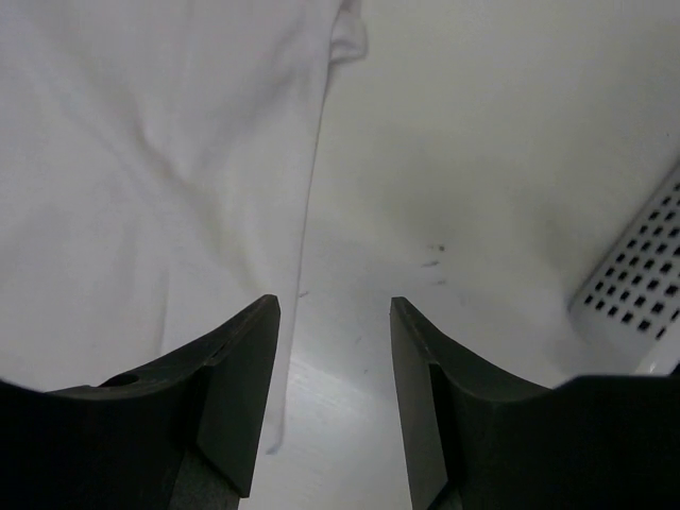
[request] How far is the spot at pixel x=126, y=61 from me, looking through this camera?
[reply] 21 cm
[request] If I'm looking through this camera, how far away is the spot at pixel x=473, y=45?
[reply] 23 cm
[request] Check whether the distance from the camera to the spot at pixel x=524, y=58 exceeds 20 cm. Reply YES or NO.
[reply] YES
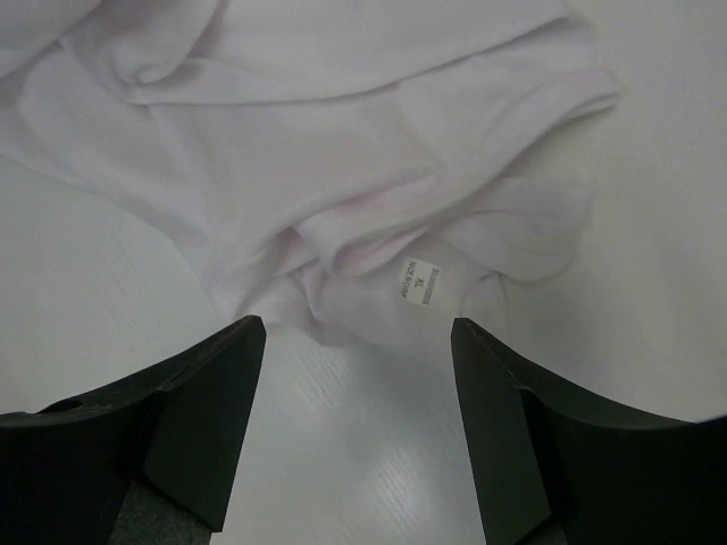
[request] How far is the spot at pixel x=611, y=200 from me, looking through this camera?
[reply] 19 cm
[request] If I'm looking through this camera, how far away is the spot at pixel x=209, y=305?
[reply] 23 cm
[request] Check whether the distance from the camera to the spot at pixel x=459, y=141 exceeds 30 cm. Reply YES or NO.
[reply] NO
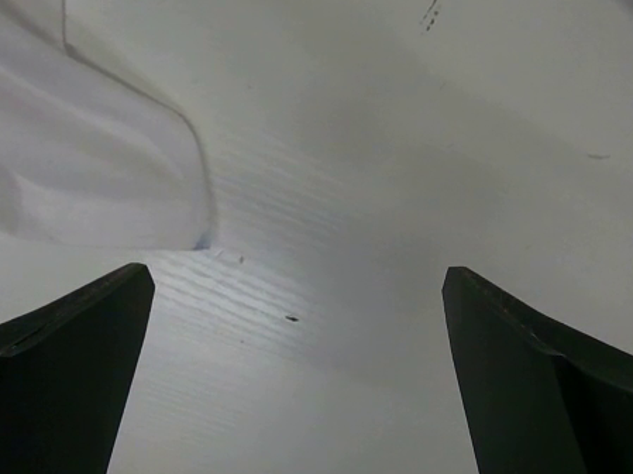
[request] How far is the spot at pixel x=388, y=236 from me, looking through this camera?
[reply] 27 cm
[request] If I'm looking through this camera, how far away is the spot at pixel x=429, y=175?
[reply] 26 cm
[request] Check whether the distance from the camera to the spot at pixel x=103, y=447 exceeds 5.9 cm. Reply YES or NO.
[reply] YES
